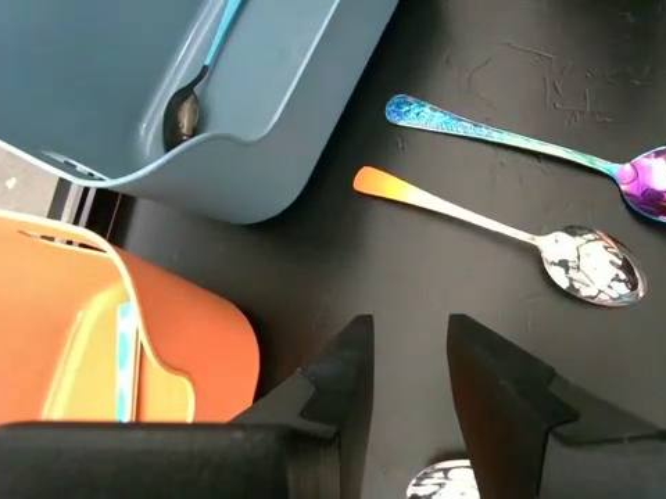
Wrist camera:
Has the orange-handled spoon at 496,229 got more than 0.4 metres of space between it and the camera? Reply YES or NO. NO
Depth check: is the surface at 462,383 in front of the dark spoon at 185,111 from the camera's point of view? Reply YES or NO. YES
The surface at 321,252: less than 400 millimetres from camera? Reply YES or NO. YES
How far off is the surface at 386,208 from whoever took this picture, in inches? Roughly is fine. 11 inches
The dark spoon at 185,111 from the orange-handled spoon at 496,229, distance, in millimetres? 236 millimetres
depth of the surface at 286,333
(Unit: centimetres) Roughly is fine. 28 centimetres
